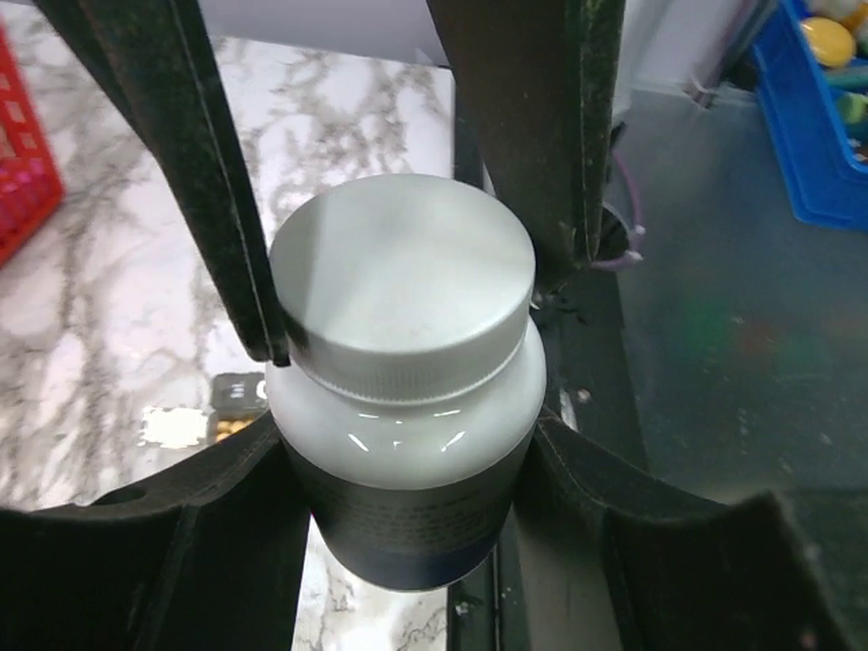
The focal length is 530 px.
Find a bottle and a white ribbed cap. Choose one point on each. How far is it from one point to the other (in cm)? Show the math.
Bottle: pixel (404, 403), depth ≈ 7.5 cm
White ribbed cap: pixel (402, 270), depth ≈ 7.4 cm
Difference across the image ≈ 1.8 cm
Depth difference = 7.5 - 7.4 = 0.1 cm
Distance = √(difference across the image² + depth difference²) = √(1.8² + 0.1²) = 1.8 cm
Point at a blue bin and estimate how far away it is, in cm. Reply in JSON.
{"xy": [827, 182], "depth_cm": 56.9}
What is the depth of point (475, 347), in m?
0.069
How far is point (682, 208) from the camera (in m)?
0.581
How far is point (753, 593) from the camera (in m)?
0.039
